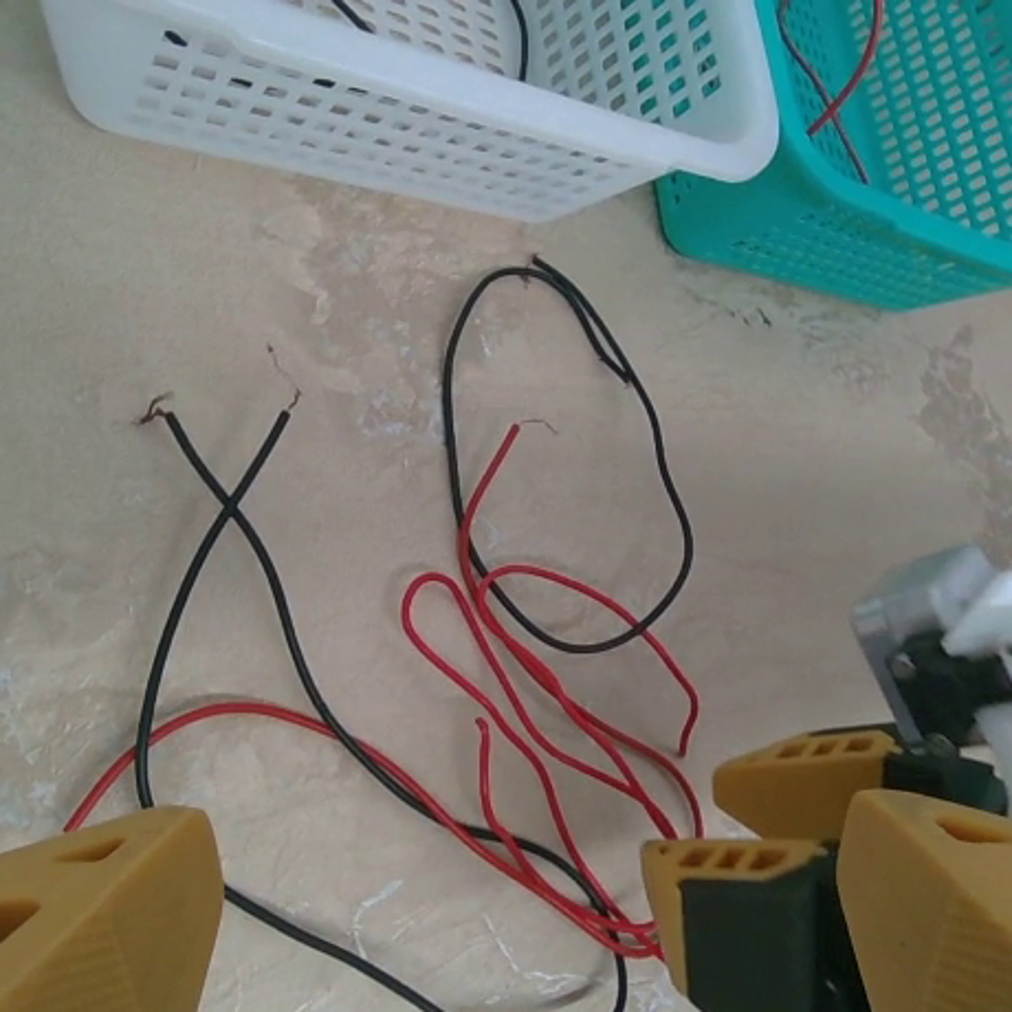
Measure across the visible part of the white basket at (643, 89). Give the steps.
True size ≈ 24.1 cm
Edge pixels: (80, 111), (775, 111)
Size in pixels = 775 − 80 = 695 px
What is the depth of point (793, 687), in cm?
39.6
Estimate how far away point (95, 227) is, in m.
0.279
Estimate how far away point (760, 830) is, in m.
0.290
